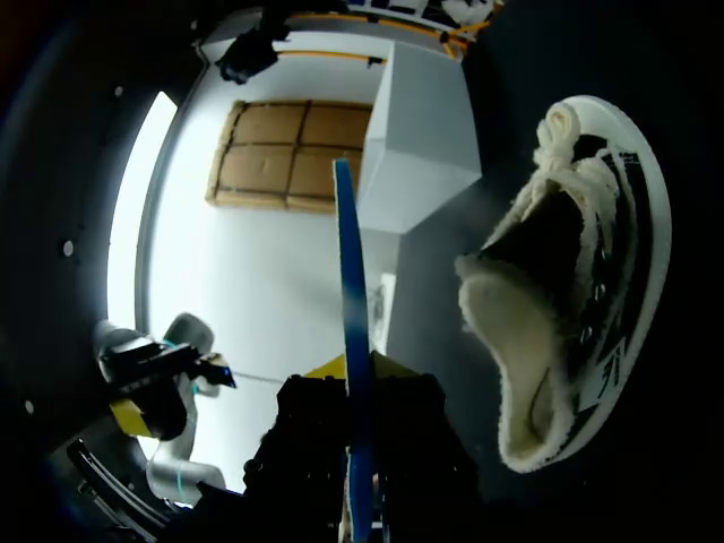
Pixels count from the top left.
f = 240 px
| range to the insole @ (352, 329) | 8 cm |
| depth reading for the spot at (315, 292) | 146 cm |
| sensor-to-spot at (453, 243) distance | 36 cm |
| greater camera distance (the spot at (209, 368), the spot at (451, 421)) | The spot at (451, 421) |
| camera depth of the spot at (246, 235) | 142 cm |
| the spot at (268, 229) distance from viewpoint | 143 cm |
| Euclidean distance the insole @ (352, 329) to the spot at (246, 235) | 156 cm |
